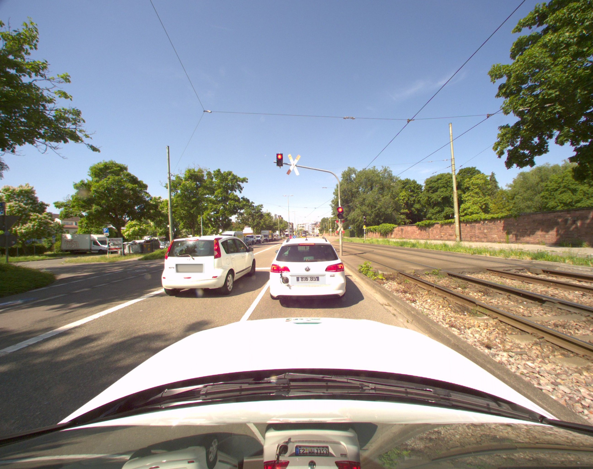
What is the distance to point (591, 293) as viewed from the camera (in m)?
4.87

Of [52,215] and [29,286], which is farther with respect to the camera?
[52,215]

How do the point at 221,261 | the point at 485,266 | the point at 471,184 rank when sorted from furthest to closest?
the point at 471,184
the point at 485,266
the point at 221,261

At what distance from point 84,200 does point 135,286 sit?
69.3ft

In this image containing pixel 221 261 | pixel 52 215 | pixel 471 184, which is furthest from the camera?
pixel 471 184

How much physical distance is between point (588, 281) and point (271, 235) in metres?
59.2

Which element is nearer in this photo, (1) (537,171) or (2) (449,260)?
(2) (449,260)

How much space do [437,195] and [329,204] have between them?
4057cm

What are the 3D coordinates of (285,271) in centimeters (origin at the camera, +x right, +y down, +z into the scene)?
(-32, 81, 481)

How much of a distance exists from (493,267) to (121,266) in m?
19.6

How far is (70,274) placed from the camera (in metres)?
11.9

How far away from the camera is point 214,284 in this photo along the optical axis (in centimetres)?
539

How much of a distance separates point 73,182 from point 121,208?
4723mm

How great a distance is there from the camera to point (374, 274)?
7.79 meters

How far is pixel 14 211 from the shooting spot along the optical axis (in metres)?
27.4

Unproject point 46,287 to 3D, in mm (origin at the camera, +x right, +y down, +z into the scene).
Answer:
(-9598, 2038, 8373)

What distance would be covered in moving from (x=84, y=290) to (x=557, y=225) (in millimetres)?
22414

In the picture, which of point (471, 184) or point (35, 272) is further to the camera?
point (471, 184)

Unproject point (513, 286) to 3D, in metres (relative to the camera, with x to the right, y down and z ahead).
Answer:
(5.55, 1.36, 5.79)

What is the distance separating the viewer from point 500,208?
62.8m

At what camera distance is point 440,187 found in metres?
75.5

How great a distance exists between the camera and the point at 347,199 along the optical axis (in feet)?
192

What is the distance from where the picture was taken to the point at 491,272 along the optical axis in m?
7.54
